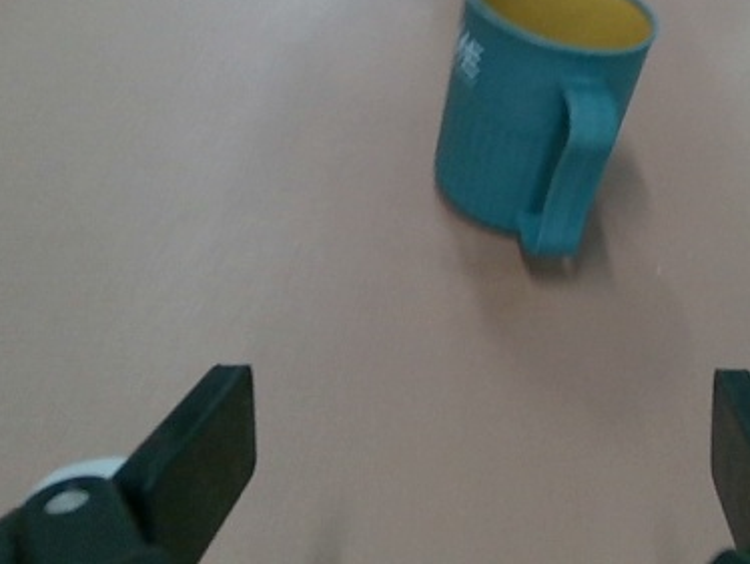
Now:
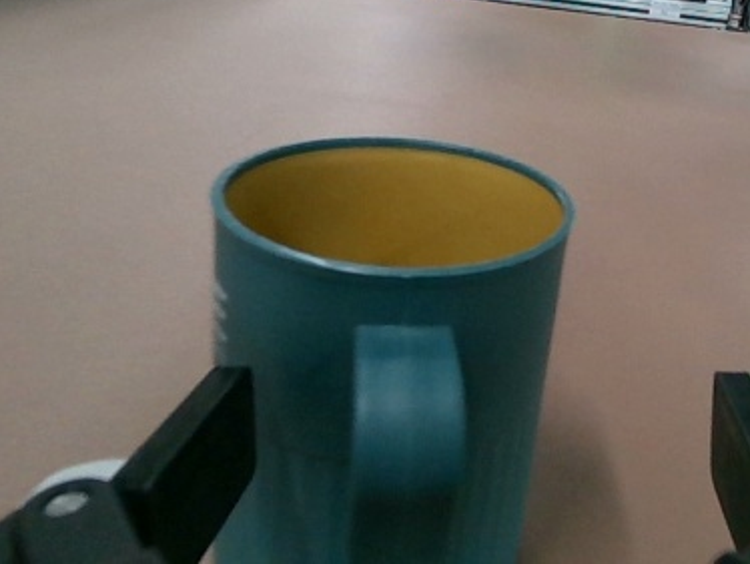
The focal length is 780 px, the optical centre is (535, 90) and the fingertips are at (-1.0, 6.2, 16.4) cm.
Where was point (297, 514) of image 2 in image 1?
[508, 164]
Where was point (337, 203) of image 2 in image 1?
[539, 3]
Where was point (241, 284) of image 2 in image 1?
[491, 43]
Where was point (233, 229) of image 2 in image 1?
[482, 12]
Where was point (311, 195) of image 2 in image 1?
out of view
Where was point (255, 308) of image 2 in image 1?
[499, 58]
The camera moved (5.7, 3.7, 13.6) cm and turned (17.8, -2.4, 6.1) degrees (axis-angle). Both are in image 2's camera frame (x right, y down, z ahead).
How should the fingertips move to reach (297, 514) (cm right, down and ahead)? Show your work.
Same point in image 1: (508, 164)
Lens distortion: small
Without the rotation = (508, 164) rotated by (-17.8, 2.4, -6.1) degrees = (562, 425)
Shift in x = 562 − 297 = 265 px
Pixels from centre = 562 − 535 = 27 px
Depth = (focal length × move right − pixels from centre × move ahead) / shift = (780 × 5.7 − 27 × 13.6) / 265 = (4446 − 367.2) / 265 = 4078.8 / 265 = 15.4 cm
Right of the camera ≈ -4.8 cm
Down from the camera ≈ 8.5 cm
From the fingertips = (right, down, depth) − fingertips = (-4.8, 8.5, 15.4) − (-1.0, 6.2, 16.4) = (-3.8, 2.3, -1.0) cm
Would the fingertips close on that exact spot? no
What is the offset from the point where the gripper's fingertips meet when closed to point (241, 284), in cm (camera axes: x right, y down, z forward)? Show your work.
Same point in image 1: (491, 43)
Lens distortion: small
Without the rotation = (491, 43) rotated by (-17.8, 2.4, -6.1) degrees = (531, 292)
Shift in x = 531 − 241 = 290 px
Pixels from centre = 531 − 535 = -4 px
Depth = (focal length × move right − pixels from centre × move ahead) / shift = (780 × 5.7 − (-4) × 13.6) / 290 = (4446 − (-54.4)) / 290 = 4500.4 / 290 = 15.5 cm
Right of the camera = (x − centre x) × depth / focal length = (241 − 535) × 15.5 / 780 = -5.8 cm
Down from the camera = (y − centre y) × depth / focal length = (284 − 90) × 15.5 / 780 = 3.9 cm
From the fingertips = (right, down, depth) − fingertips = (-5.8, 3.9, 15.5) − (-1.0, 6.2, 16.4) = (-4.8, -2.3, -0.9) cm
Would the fingertips close on that exact spot? no
